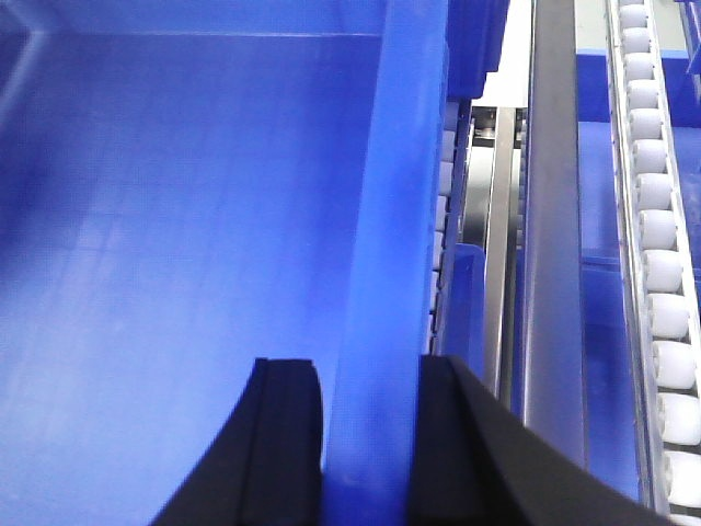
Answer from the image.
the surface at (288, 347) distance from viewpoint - 27 cm.
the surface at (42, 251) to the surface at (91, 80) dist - 12 cm.
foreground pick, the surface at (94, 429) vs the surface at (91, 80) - The surface at (94, 429).
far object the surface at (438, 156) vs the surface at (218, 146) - The surface at (218, 146).
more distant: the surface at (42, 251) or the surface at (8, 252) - The surface at (42, 251).
